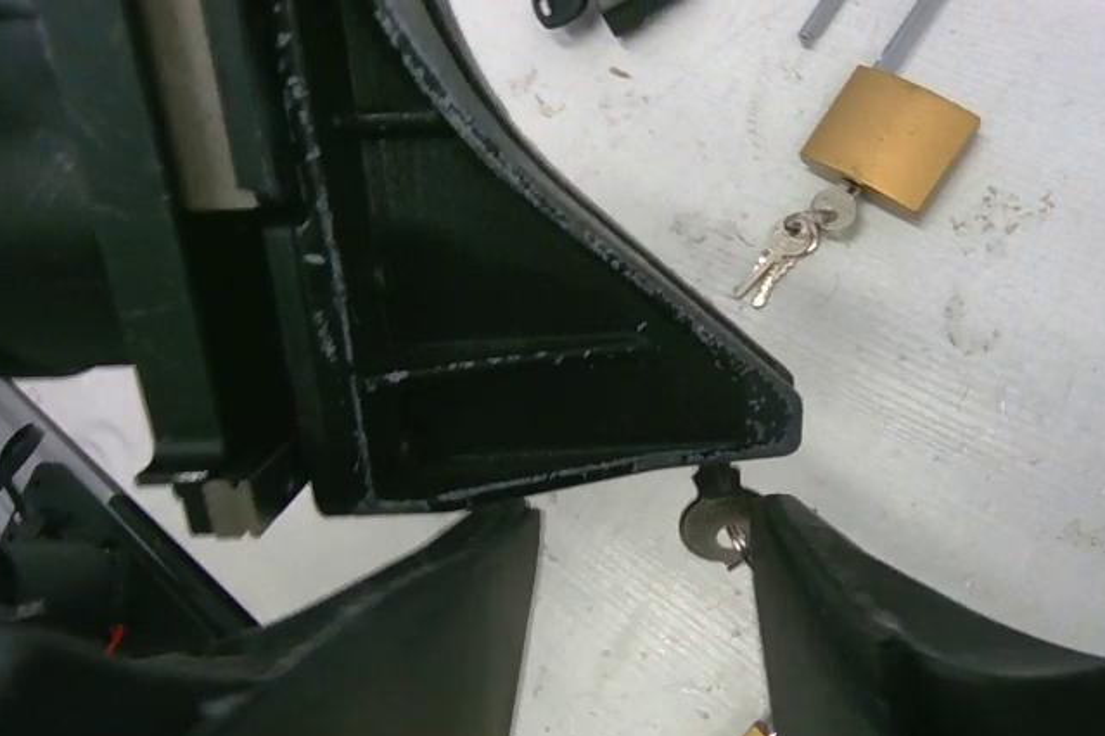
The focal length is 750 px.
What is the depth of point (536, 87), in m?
0.39
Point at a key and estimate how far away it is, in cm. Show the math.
Position in the image: (798, 234)
Opposite edges: (741, 298), (814, 218)
Span in the image = sqrt((814 - 741)^2 + (298 - 218)^2) = 108 px
Physical span ≈ 4.6 cm
Distance = focal length * physical span / span in the image = 750 * 4.6 / 108 = 31.9 cm
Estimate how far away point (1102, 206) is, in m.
0.28
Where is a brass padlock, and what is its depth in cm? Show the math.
Position in the image: (893, 133)
Opposite edges: (831, 108), (950, 167)
Span in the image = sqrt((950 - 831)^2 + (167 - 108)^2) = 133 px
Physical span ≈ 5.6 cm
Distance = focal length * physical span / span in the image = 750 * 5.6 / 133 = 31.6 cm
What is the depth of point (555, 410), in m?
0.13
